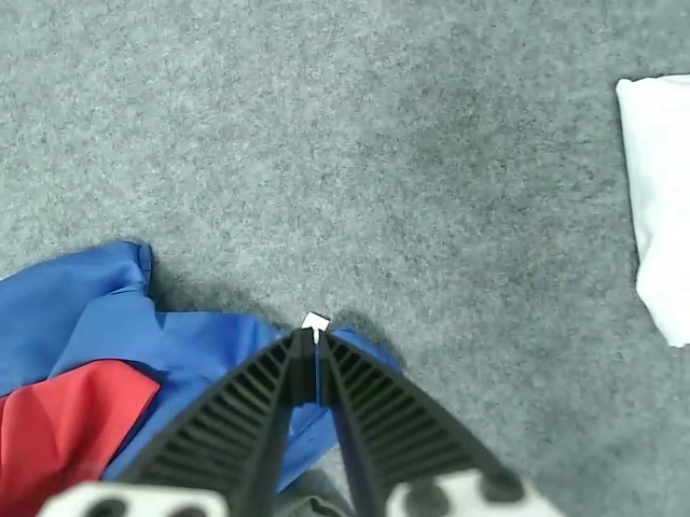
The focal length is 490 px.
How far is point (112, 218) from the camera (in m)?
0.318
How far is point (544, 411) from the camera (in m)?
0.272
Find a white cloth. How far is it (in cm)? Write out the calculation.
Pixel: (654, 105)
Endpoints: (653, 79), (653, 320)
Span in pixels = 320 - 79 = 241 px
Real span ≈ 13.4 cm
Depth = focal length × real span / span in pixels = 490 × 13.4 / 241 = 27.2 cm
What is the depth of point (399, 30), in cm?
29.9
